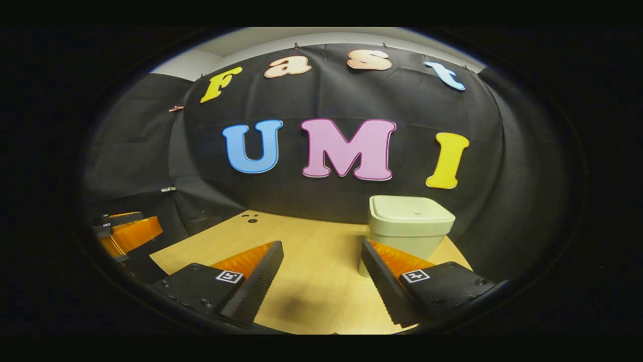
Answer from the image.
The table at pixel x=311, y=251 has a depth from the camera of 56 cm.
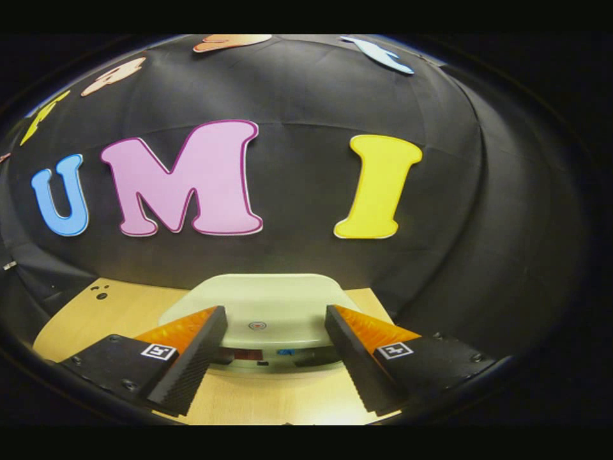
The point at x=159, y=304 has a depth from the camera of 46 cm.
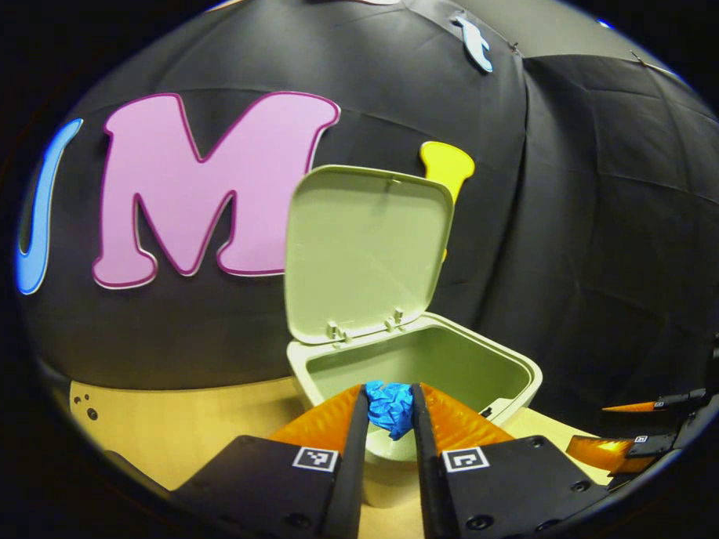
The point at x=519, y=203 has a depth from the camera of 66 cm.
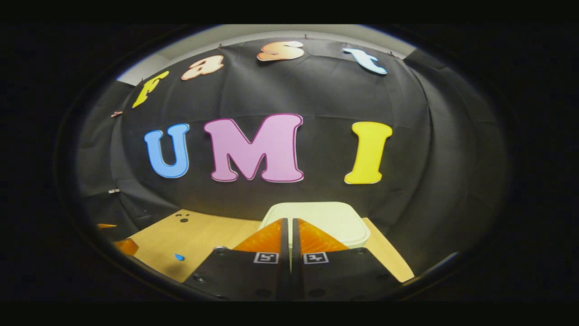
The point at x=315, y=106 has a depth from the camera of 39 cm.
